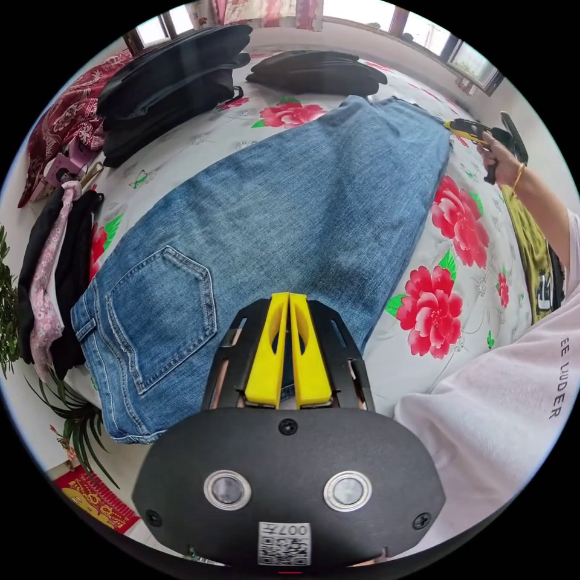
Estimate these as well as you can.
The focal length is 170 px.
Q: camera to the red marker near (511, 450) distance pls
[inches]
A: No red marker in this image.
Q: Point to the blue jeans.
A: (290, 206)
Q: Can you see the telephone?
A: No.
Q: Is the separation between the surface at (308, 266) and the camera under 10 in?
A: Yes.
